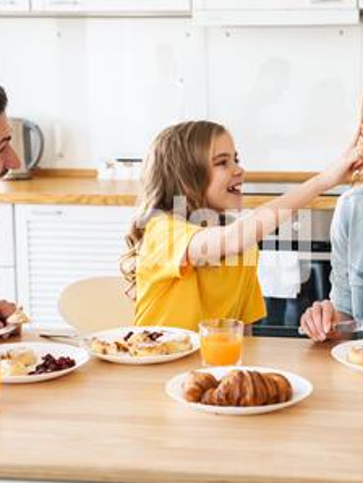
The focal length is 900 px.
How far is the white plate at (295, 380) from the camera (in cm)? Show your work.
Opposite edges: (165, 391), (313, 391)
Physical span ~ 24.2 cm
Span in the image = 313 - 165 = 148 px
Depth = focal length * physical span / span in the image = 900 * 24.2 / 148 = 147.2 cm
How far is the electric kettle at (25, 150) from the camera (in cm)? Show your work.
Opposite edges: (26, 118), (23, 179)
Physical span ~ 25.9 cm
Span in the image = sqrt((26 - 23)**2 + (179 - 118)**2) = 61 px
Depth = focal length * physical span / span in the image = 900 * 25.9 / 61 = 382.1 cm
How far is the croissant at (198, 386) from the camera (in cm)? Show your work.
Opposite edges: (183, 385), (218, 385)
Physical span ~ 5.6 cm
Span in the image = 218 - 183 = 35 px
Depth = focal length * physical span / span in the image = 900 * 5.6 / 35 = 144.0 cm
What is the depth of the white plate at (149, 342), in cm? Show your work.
Opposite edges: (86, 345), (199, 345)
Physical span ~ 22.8 cm
Span in the image = 199 - 86 = 113 px
Depth = focal length * physical span / span in the image = 900 * 22.8 / 113 = 181.6 cm
